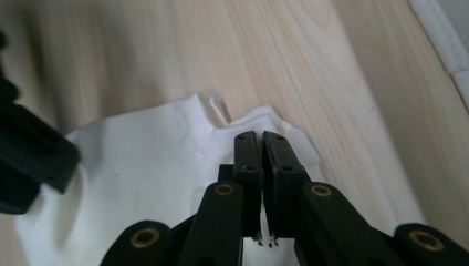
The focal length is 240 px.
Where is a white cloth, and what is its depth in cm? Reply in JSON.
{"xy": [155, 150], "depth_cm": 13.9}
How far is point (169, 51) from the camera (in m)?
0.151
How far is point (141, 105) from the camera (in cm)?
14.8
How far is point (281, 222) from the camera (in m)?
0.071
